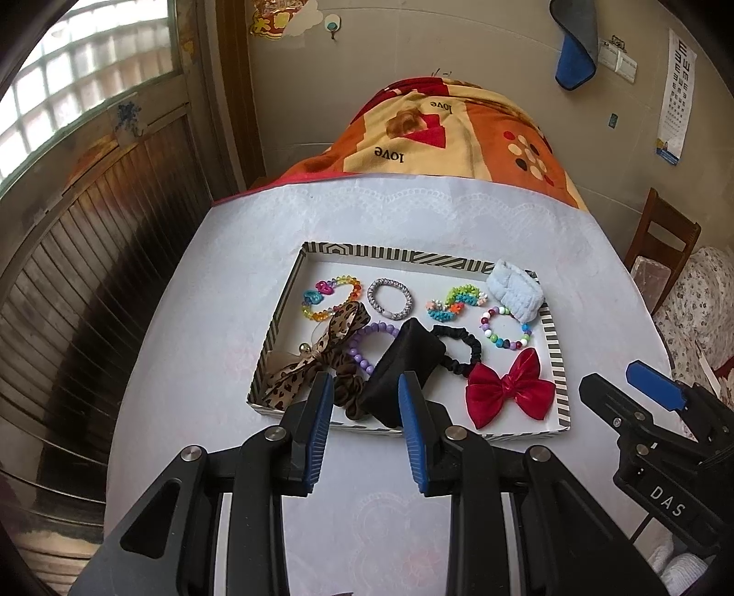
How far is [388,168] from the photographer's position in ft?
1.445

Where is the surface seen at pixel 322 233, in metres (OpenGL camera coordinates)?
(-0.064, 0.108, -0.399)

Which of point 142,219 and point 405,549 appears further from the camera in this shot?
point 142,219

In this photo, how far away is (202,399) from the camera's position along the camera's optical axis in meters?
0.264

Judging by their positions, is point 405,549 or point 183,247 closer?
point 405,549

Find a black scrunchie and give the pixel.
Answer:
[459, 353]

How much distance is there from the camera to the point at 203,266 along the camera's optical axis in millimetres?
378

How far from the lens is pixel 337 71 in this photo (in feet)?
1.662

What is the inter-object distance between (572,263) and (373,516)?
48.6 centimetres

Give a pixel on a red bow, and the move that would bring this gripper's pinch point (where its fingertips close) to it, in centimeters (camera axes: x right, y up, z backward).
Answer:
(508, 390), offset (15.1, -5.4, -13.5)

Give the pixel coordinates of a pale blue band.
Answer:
(516,290)

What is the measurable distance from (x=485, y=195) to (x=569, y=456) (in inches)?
15.93

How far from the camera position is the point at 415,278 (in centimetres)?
37.4

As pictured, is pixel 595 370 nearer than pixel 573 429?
No

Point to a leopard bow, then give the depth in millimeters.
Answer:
(317, 358), 281 millimeters

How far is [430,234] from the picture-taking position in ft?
1.295

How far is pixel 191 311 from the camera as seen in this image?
332mm

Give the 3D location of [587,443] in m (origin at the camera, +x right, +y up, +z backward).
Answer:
(0.269, -0.166, -0.235)

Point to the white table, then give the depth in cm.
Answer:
[207,321], 32.5 cm

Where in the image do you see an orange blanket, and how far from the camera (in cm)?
(441, 133), 44.8 cm

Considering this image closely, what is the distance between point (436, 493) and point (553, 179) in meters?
0.646

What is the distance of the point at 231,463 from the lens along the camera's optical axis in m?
0.065

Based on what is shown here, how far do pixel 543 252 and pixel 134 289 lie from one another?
27.87 inches
